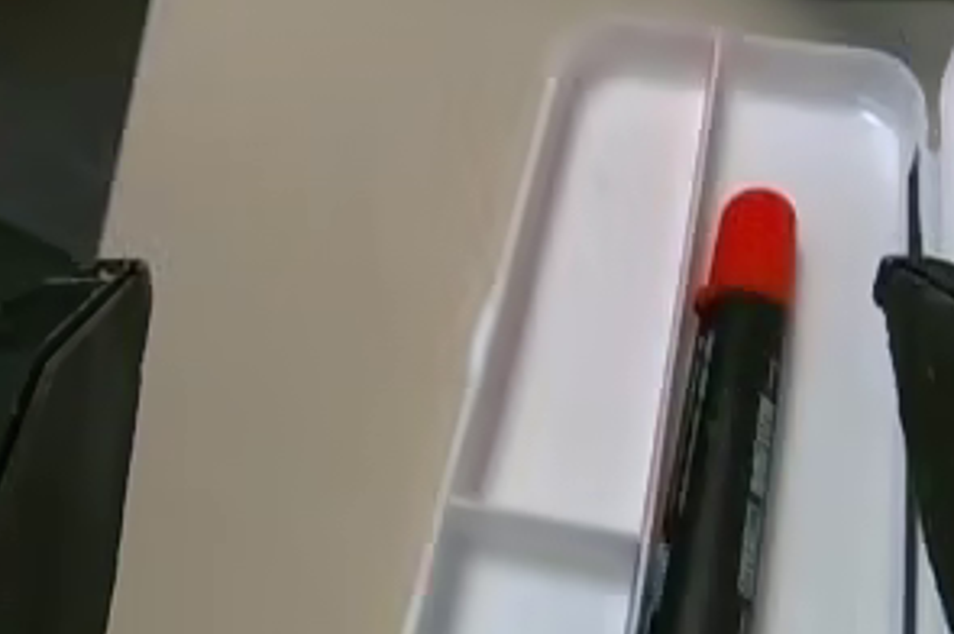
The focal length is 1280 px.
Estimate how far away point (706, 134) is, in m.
0.291
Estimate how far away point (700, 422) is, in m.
0.236
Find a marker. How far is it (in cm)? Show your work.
Position in the image: (703, 564)
Endpoints: (672, 479), (771, 492)
Apparent size = √((771 - 672)² + (492 - 479)²) = 100 px
Real size ≈ 1.8 cm
Depth = focal length × real size / apparent size = 1280 × 1.8 / 100 = 23.0 cm
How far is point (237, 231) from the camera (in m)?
0.288
